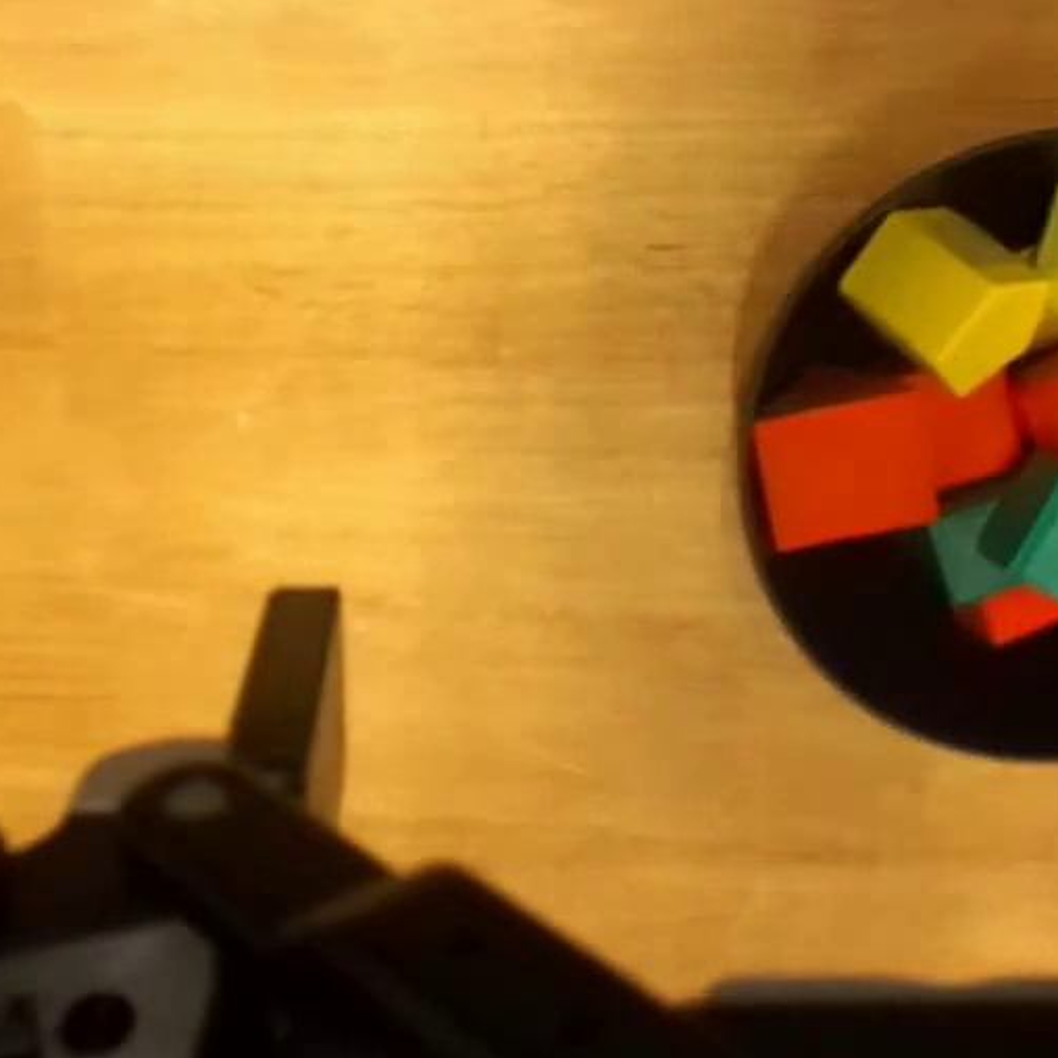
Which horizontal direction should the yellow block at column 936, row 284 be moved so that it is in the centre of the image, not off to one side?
left
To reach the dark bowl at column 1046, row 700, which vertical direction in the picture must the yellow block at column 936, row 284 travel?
down
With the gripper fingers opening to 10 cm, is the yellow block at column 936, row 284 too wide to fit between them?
no
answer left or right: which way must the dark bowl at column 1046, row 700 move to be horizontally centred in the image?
left
